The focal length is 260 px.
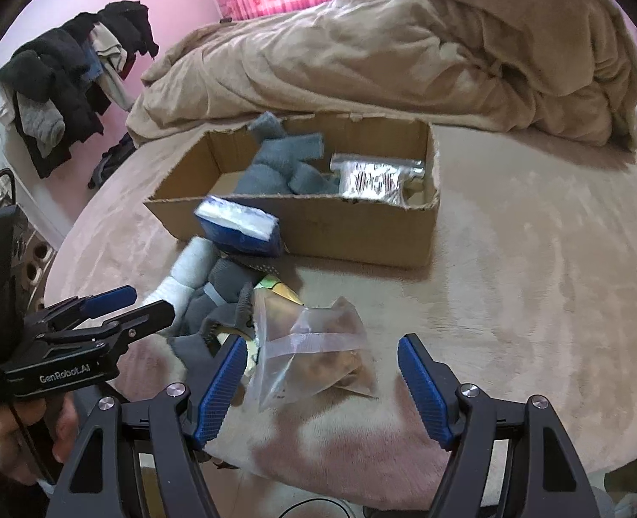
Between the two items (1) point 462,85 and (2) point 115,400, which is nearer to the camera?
(2) point 115,400

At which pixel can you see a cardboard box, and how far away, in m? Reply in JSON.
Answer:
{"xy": [361, 227], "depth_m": 0.165}

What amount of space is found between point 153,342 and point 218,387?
0.589 ft

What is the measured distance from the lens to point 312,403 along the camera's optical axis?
0.159 metres

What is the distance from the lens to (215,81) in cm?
40.8

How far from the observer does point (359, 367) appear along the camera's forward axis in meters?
0.140

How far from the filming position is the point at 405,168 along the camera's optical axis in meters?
0.211

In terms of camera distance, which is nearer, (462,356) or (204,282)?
(462,356)

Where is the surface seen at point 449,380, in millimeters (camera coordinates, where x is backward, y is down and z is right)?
(-77, 43, 46)

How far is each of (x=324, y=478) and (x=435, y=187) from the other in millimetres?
202

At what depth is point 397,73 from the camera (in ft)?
0.966

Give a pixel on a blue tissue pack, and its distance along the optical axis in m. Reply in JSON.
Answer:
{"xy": [241, 227], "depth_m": 0.151}

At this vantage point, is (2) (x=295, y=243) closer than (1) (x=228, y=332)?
No

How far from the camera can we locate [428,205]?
0.139m

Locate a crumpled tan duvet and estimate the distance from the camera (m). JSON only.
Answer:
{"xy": [412, 60], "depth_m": 0.274}

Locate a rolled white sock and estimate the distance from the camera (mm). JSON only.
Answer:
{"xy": [188, 274], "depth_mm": 186}

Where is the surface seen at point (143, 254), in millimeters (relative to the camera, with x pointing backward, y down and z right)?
(-275, -7, -217)

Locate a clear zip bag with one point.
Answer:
(314, 346)

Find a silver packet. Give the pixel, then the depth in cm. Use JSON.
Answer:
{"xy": [376, 178], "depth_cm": 20.3}

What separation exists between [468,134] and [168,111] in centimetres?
64.2

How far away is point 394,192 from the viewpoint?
0.188m

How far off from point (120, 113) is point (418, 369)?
2.093m

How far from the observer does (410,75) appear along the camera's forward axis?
11.49 inches
